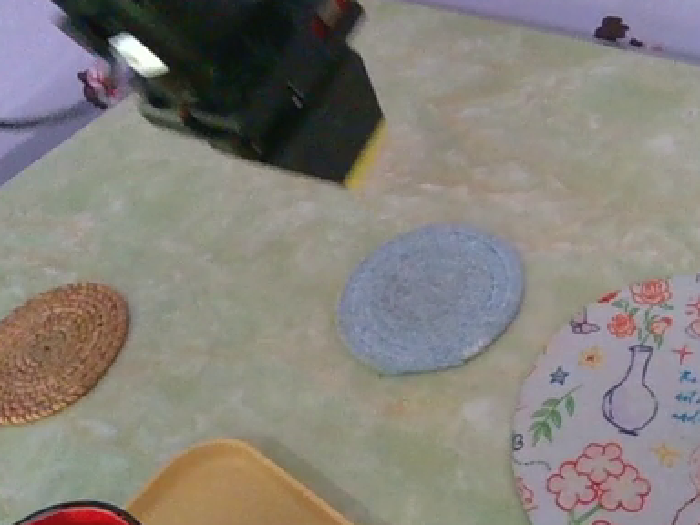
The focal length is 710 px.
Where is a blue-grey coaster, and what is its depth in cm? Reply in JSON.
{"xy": [434, 298], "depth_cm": 40.1}
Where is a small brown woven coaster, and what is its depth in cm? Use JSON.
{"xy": [50, 352], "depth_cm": 44.1}
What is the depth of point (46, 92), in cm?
65.8
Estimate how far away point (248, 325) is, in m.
0.425
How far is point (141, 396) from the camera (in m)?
0.406
